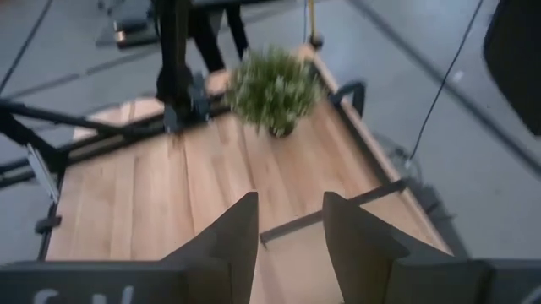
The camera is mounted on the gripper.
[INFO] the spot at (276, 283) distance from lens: 34.2 centimeters
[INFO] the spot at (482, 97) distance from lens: 165.6 centimeters
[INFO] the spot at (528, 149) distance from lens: 141.3 centimeters
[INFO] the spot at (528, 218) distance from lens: 123.3 centimeters
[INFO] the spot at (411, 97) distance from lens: 176.6 centimeters
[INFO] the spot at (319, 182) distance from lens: 58.0 centimeters
